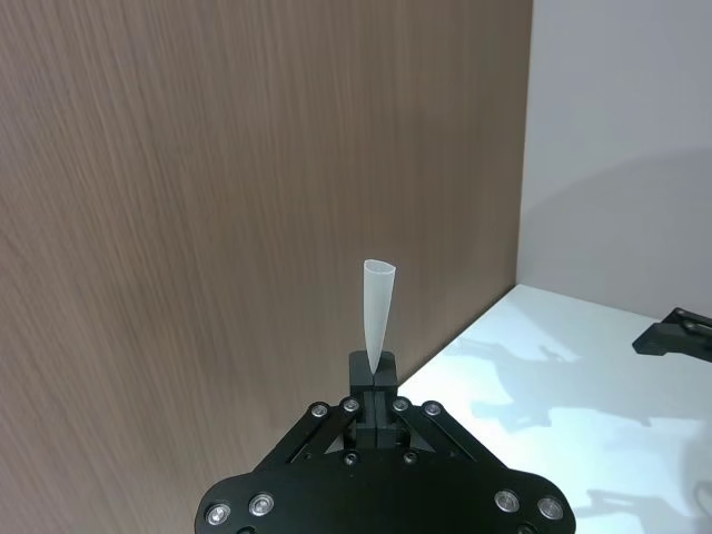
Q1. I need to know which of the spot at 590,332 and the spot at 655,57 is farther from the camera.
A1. The spot at 590,332.

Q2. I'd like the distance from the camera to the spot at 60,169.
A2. 25 centimetres.

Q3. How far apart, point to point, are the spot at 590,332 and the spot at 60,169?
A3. 68 centimetres.

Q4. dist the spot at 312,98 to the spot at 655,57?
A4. 46 centimetres.

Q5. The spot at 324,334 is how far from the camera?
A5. 45 centimetres.

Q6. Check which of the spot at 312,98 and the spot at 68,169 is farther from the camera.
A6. The spot at 312,98.

